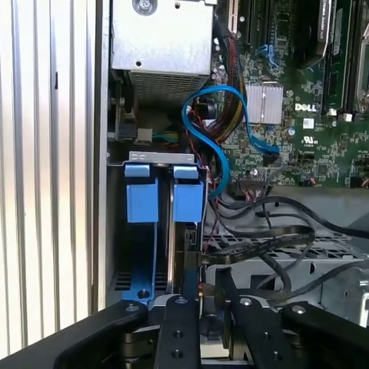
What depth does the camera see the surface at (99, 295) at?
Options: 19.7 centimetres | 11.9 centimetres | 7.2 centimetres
19.7 centimetres
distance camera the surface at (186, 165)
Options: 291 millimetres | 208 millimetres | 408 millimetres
208 millimetres
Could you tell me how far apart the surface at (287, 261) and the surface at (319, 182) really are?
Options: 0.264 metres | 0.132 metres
0.132 metres
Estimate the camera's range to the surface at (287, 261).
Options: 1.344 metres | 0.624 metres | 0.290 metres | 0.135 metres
0.290 metres
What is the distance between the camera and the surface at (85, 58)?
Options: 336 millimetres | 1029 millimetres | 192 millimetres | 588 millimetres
336 millimetres
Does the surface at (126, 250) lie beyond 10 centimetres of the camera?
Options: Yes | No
Yes
